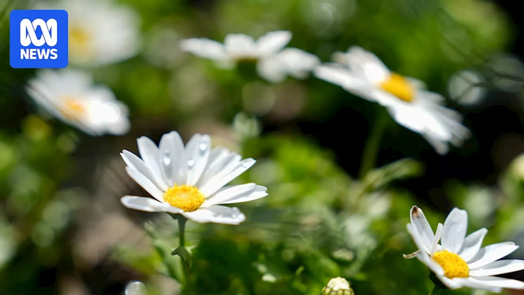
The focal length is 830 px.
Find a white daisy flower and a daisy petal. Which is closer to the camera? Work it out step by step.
White daisy flower: at (396, 96), depth ≈ 25.4 cm
Daisy petal: at (237, 194), depth ≈ 19.6 cm
Comparison: 19.6 < 25.4
Closer to the camera: daisy petal
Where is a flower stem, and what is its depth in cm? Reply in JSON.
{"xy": [373, 142], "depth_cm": 26.4}
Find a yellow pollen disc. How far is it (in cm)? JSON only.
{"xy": [184, 197], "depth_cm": 19.8}
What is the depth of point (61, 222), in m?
0.296
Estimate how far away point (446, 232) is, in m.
0.202
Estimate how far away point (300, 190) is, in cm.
26.7
